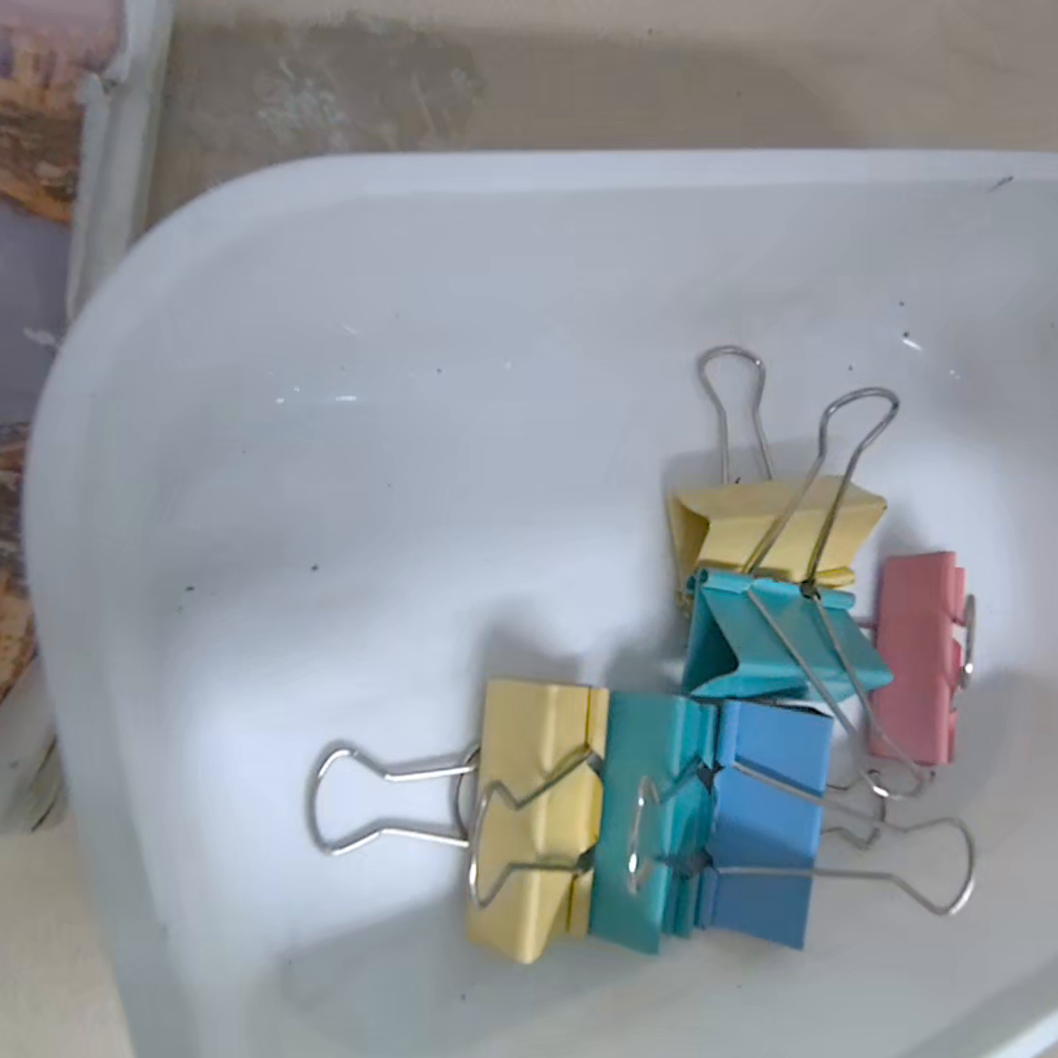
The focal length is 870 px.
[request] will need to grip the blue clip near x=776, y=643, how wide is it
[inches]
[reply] 1.0
